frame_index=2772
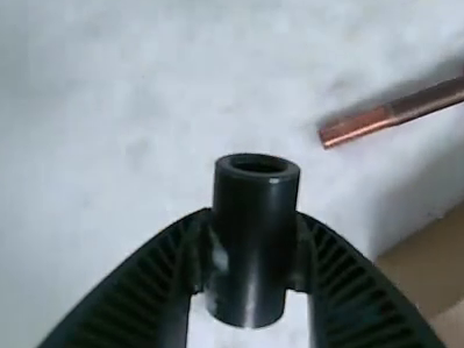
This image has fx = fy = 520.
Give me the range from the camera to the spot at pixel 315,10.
19.2cm
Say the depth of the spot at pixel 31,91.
20.0cm
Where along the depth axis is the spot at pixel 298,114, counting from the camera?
20.0cm
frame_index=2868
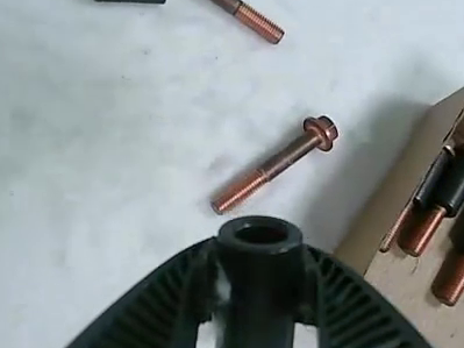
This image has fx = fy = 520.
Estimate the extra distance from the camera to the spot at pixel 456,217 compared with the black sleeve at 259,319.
16.4cm
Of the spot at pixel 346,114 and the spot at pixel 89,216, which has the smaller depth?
the spot at pixel 89,216
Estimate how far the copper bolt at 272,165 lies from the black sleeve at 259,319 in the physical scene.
14.7cm
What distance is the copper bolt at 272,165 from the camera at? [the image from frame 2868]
25.5cm
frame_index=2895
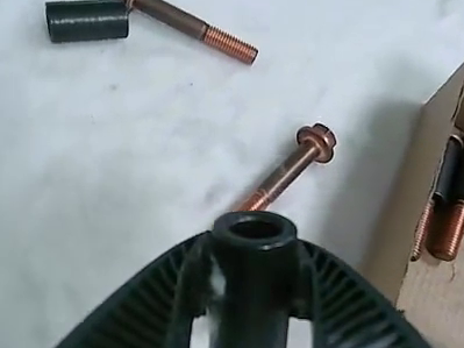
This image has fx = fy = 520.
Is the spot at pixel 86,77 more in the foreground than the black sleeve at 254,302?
nope
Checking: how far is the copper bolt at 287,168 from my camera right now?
23.7cm
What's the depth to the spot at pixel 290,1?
29.8cm
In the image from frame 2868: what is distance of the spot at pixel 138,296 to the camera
10.7cm
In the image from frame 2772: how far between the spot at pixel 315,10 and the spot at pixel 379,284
12.0cm
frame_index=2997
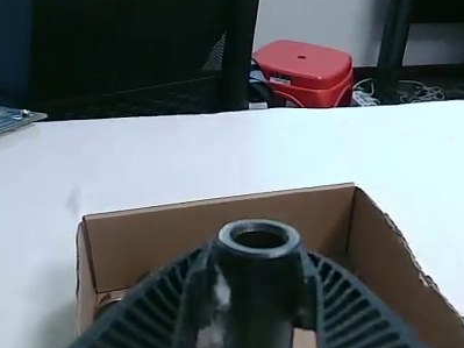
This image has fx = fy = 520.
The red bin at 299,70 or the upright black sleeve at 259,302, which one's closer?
the upright black sleeve
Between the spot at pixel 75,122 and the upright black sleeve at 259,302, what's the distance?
37.2cm
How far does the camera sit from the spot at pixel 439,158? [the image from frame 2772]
20.2cm
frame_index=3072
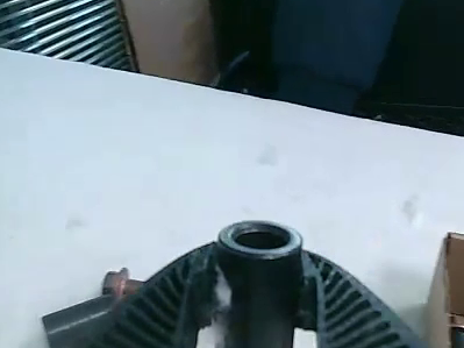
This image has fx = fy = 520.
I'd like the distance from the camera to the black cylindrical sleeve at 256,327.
10.9cm
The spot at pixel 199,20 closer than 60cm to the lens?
nope
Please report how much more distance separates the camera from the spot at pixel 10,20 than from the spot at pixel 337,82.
39.9cm
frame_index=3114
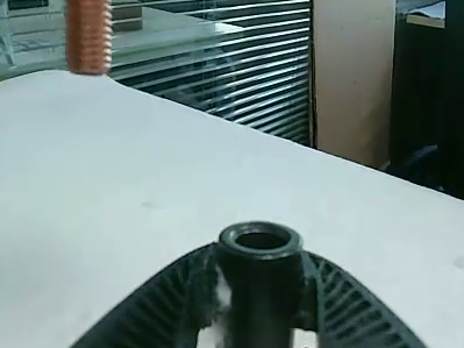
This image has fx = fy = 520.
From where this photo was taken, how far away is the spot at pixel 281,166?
48.7cm
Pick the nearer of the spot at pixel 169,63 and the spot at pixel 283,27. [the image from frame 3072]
the spot at pixel 283,27
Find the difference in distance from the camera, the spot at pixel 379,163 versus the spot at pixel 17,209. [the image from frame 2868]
4.4cm
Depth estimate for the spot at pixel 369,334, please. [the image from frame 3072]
9.4cm
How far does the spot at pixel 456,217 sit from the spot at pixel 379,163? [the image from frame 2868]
5.2cm
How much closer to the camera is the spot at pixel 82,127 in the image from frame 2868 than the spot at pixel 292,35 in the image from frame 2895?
3.8cm
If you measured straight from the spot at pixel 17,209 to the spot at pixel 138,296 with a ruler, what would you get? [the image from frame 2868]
14.6cm
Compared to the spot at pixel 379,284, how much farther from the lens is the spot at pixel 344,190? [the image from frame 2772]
10.2cm
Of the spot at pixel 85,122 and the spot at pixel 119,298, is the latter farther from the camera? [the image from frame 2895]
nope
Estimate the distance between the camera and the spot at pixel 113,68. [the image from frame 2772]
19.7cm
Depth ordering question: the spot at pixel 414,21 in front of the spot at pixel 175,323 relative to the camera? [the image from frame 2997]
nope
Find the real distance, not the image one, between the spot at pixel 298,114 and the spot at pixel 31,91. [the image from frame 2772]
9.8cm
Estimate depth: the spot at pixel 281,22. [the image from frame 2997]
192.7cm
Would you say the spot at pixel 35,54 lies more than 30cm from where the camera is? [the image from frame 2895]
nope
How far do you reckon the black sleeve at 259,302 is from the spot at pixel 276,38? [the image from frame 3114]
102.5cm
